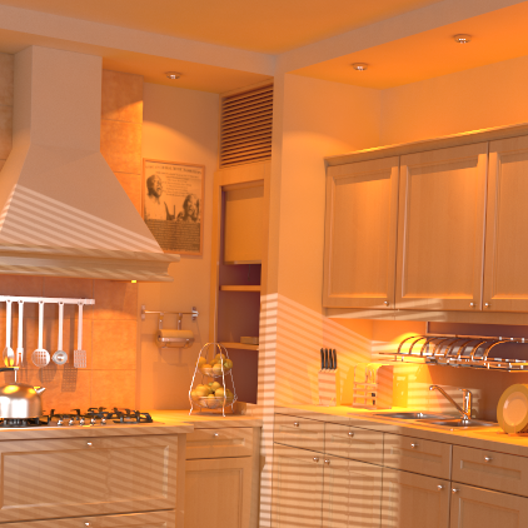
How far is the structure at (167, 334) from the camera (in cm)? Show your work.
Edge pixels: (140, 317), (198, 317)
Real size ≈ 30.9 cm
Apparent size = 198 − 140 = 58 px
Focal length ≈ 1110 px
Depth = focal length × real size ÷ apparent size = 1110 × 30.9 ÷ 58 = 591.4 cm
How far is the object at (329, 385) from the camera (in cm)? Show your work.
Edge pixels: (328, 369), (328, 406)
Real size ≈ 18.9 cm
Apparent size = 406 − 369 = 37 px
Depth = focal length × real size ÷ apparent size = 1110 × 18.9 ÷ 37 = 567.0 cm
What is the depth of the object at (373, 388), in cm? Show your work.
Edge pixels: (373, 362), (373, 408)
Real size ≈ 23.4 cm
Apparent size = 408 − 362 = 46 px
Depth = focal length × real size ÷ apparent size = 1110 × 23.4 ÷ 46 = 564.7 cm
